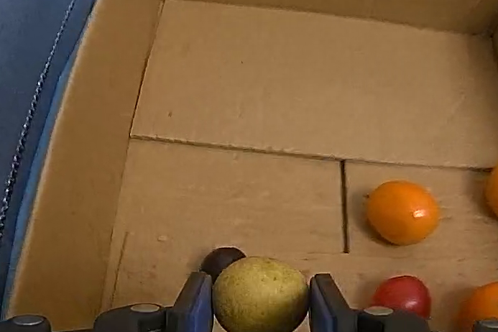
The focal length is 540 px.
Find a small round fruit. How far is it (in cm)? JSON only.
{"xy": [403, 213], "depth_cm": 28.7}
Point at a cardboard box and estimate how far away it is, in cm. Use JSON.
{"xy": [275, 57], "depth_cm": 37.2}
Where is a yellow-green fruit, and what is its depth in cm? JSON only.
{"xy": [259, 297], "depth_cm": 13.1}
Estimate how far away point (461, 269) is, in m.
0.30
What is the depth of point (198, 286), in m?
0.13
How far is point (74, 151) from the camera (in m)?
0.23
